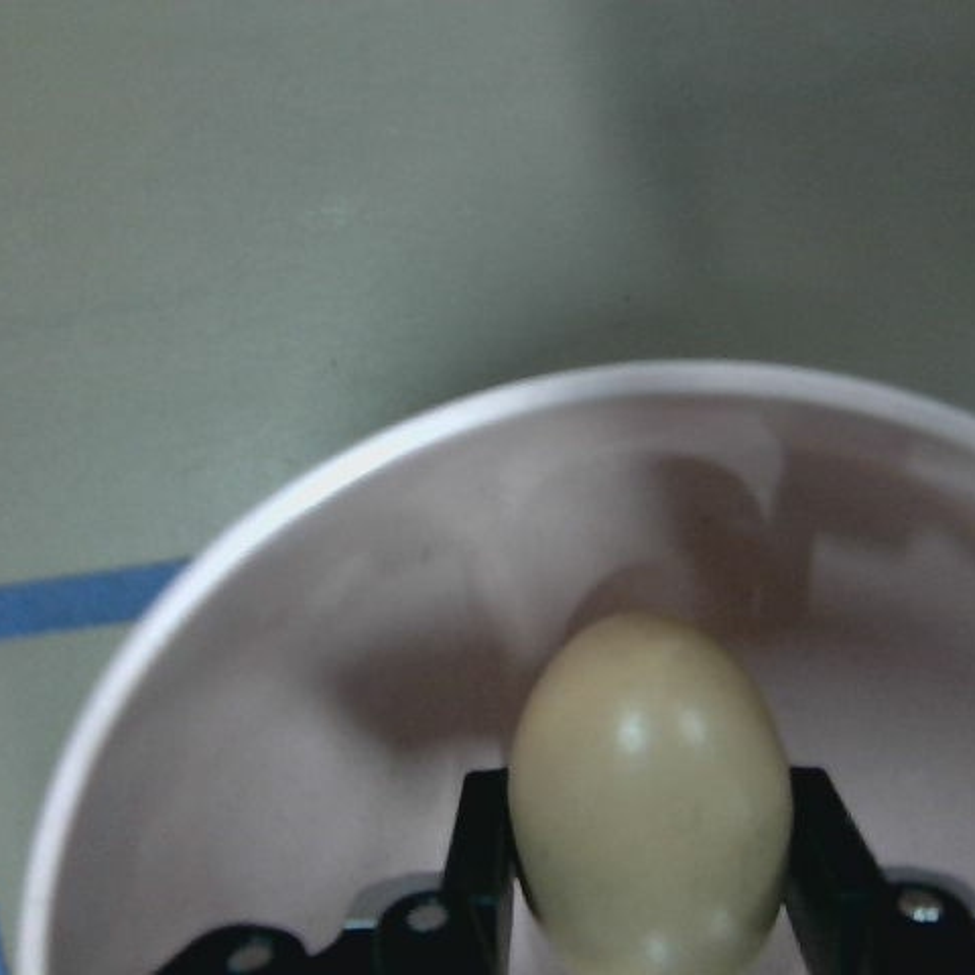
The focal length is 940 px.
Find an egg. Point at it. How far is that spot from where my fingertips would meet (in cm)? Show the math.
Where the fingertips would meet: pixel (643, 828), depth ~ 16.0 cm
Egg: pixel (648, 797), depth ~ 12.9 cm
Ahead = object depth - fingertip depth = 12.9 - 16.0 = -3.1 cm
Right of the fingertips ~ -0.2 cm
Down from the fingertips ~ -1.5 cm
Straight-line distance = sqrt(ahead**2 + right**2 + down**2) = sqrt((-3.1)**2 + (-0.2)**2 + (-1.5)**2) = 3.4 cm
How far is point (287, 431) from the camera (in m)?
0.17
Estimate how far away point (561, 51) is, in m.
0.16
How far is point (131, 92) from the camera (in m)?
0.16
